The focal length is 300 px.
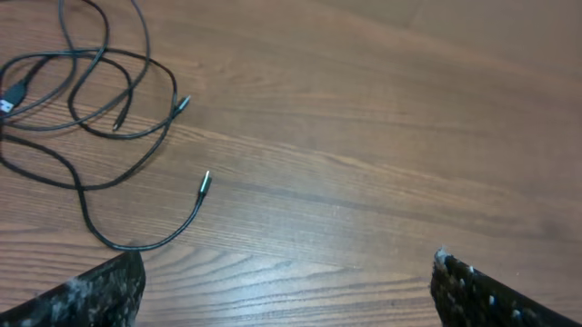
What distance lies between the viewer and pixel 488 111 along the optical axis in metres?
0.594

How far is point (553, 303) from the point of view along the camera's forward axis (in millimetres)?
425

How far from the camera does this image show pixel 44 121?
36.6cm

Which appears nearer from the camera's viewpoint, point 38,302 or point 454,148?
point 38,302

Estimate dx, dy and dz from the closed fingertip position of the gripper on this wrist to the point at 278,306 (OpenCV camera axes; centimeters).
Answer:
(-1.4, 12.9, 24.1)

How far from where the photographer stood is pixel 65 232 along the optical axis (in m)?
0.318

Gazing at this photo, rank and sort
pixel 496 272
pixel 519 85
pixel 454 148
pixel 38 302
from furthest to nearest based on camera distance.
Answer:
1. pixel 519 85
2. pixel 454 148
3. pixel 496 272
4. pixel 38 302

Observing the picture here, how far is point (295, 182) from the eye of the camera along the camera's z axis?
41.3 centimetres

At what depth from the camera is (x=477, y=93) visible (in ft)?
2.019

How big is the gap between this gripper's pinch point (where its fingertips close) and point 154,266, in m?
0.285

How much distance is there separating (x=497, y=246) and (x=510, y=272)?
0.124 ft

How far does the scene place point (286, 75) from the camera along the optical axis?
19.81 inches

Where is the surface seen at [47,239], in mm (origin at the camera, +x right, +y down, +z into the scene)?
(-260, 80, 311)

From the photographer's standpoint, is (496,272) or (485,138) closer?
(496,272)

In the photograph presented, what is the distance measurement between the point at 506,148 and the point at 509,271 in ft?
0.788

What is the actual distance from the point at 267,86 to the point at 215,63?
0.306 feet

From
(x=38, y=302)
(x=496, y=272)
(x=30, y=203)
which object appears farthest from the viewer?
(x=496, y=272)

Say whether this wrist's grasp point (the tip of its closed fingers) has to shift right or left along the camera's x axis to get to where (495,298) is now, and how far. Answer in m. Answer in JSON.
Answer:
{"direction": "right", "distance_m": 0.048}

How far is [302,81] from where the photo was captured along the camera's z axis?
505 mm

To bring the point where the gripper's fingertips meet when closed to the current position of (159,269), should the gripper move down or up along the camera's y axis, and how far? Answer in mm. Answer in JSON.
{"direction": "down", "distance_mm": 82}

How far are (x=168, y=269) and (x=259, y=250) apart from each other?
0.340 feet

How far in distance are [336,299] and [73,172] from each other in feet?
1.140

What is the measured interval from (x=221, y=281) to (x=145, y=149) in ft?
0.635

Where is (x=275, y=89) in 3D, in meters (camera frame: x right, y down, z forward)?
(-0.027, -0.122, 0.482)

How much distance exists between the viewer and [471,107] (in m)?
0.587

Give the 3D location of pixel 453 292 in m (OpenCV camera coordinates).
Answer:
(0.046, 0.037, 0.083)

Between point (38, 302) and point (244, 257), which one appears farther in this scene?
point (244, 257)
